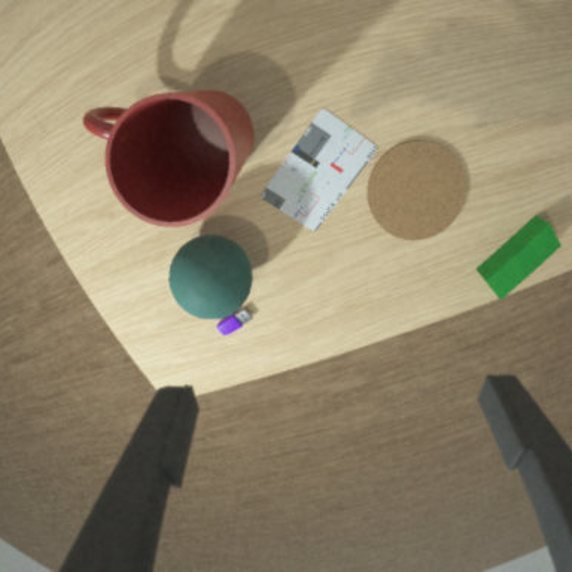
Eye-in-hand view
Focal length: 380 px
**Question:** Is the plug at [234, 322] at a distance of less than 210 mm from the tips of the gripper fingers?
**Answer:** nope

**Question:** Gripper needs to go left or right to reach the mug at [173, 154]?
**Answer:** My answer: left.

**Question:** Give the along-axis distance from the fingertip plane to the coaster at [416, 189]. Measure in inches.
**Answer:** The coaster at [416, 189]: 8.8 in.

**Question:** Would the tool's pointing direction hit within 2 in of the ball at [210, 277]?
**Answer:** nope

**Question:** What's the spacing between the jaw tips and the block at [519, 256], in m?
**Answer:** About 0.282 m from the block at [519, 256].

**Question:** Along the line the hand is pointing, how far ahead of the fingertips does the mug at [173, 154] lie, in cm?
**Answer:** Still 22.1 cm.

